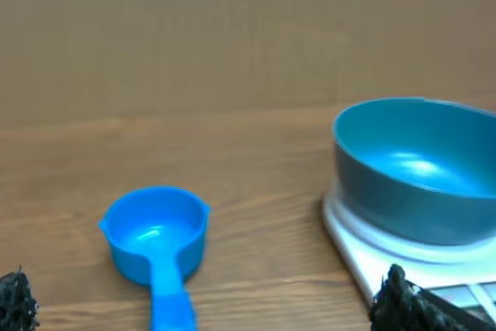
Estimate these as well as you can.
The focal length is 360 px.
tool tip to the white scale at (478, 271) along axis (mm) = 144
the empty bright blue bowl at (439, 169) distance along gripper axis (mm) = 256
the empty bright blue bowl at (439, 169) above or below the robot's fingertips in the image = above
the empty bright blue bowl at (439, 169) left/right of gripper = right
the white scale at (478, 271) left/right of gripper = right
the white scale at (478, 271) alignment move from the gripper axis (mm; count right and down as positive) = 208, 124
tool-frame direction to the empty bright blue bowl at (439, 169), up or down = down
